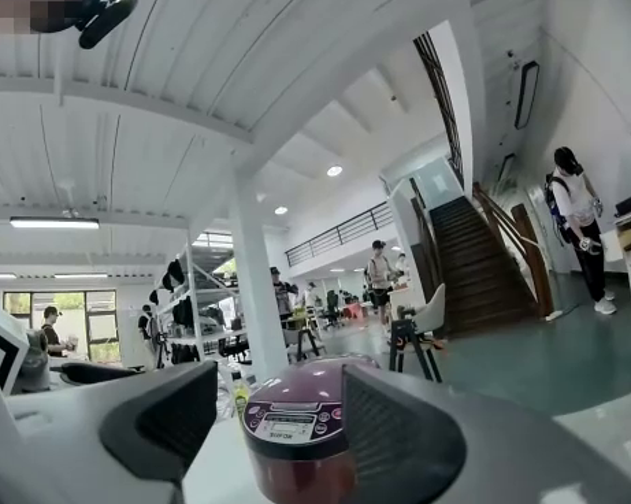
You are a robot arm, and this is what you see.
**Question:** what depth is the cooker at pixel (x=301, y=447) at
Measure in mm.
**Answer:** 201 millimetres

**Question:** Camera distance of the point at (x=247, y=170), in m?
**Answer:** 2.010 metres

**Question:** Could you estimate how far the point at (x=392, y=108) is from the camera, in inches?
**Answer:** 221.2 inches

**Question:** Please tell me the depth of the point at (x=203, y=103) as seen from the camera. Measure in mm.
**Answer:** 1353 millimetres

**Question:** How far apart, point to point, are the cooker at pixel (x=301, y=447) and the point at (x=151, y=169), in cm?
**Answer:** 262.8 centimetres

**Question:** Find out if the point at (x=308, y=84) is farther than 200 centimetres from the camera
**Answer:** no

